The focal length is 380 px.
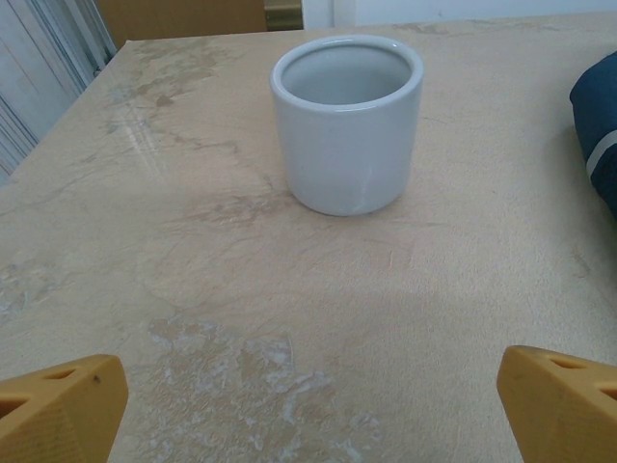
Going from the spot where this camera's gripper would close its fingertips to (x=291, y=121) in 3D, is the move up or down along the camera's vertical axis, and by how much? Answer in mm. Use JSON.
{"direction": "up", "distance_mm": 87}

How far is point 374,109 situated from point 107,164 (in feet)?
0.666

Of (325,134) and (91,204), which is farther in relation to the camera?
(91,204)

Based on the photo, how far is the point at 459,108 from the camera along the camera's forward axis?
27.1 centimetres

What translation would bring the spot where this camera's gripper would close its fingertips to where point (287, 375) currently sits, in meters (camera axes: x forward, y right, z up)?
(0.071, -0.009, -0.028)

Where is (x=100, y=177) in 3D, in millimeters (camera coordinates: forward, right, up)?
(264, -144, 38)

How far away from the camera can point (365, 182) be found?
0.658 feet

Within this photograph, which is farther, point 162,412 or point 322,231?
point 322,231

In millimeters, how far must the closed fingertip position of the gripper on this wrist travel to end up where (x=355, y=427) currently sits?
72

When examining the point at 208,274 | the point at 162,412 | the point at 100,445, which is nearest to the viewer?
the point at 100,445

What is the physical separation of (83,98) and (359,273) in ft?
0.998

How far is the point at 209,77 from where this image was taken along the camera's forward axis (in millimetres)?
340

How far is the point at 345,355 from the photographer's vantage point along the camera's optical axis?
0.548 ft

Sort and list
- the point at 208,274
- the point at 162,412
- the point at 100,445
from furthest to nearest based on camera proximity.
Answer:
the point at 208,274 > the point at 162,412 > the point at 100,445

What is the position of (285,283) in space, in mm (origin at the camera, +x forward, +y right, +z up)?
(194, -10, -26)

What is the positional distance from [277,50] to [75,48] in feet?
0.681

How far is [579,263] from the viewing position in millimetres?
183

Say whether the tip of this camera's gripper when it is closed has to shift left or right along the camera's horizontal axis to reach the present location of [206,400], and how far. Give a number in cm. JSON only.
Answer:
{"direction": "left", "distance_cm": 4.4}

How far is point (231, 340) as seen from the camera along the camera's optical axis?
0.581 ft

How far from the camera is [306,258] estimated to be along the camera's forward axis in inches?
7.99

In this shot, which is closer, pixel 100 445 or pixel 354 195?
pixel 100 445

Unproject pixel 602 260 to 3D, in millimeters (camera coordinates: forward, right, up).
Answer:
(183, 145, -14)

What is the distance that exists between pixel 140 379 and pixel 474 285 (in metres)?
0.162

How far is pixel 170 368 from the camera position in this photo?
0.171 metres

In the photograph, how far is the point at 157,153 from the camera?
0.274 m

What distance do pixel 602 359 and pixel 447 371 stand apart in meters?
0.063

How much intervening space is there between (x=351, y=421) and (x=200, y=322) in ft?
0.275
